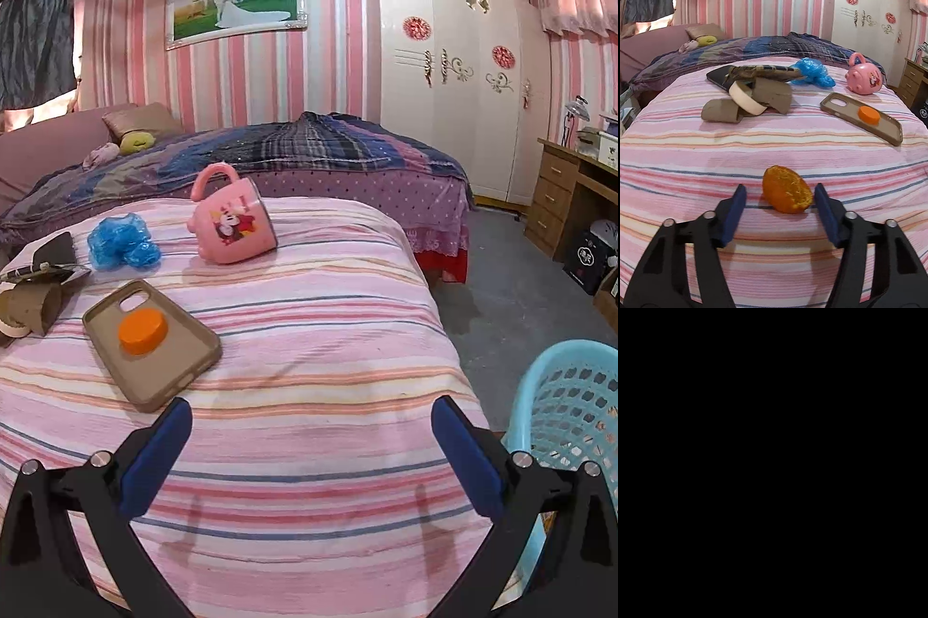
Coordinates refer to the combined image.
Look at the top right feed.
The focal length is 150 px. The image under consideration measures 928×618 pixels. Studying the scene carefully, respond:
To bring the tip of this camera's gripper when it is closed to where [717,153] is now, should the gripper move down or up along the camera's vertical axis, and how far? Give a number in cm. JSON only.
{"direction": "up", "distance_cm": 3.3}

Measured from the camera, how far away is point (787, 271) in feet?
0.260

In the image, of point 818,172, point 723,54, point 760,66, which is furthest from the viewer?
point 723,54

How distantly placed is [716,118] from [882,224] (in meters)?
0.208

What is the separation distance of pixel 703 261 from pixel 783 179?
0.255 ft

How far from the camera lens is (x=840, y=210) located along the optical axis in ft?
0.263

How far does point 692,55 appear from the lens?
77.4 cm

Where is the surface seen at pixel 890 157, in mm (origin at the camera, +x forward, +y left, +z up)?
(150, -155, -6)

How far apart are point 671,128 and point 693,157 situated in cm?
9.1

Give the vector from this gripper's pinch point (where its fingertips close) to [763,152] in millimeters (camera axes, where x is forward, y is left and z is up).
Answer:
(26, 16, 34)

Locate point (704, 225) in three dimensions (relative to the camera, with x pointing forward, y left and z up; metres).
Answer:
(0.066, 0.038, -0.039)

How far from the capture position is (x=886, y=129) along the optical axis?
0.186m

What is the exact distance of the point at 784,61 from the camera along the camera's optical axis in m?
0.361

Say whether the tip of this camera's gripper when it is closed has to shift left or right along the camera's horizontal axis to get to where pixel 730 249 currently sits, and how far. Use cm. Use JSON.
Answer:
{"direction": "left", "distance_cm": 3.8}

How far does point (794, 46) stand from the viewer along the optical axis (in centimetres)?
72.8

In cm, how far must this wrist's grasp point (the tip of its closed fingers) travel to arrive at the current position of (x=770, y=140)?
6.2

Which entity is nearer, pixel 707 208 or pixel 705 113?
pixel 707 208

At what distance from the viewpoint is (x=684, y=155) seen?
15.3cm

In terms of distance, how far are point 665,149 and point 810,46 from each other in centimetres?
97.5

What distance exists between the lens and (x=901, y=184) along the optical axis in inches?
4.79

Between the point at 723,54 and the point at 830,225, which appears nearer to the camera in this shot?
the point at 830,225

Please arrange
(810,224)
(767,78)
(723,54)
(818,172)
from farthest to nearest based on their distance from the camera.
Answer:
(723,54) → (767,78) → (818,172) → (810,224)

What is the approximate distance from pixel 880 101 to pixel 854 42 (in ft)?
7.210

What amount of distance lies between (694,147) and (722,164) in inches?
2.01

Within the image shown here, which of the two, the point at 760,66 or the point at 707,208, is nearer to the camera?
the point at 707,208

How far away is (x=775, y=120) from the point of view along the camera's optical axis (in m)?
0.196

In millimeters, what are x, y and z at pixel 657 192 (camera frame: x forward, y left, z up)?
(116, 125, -41)
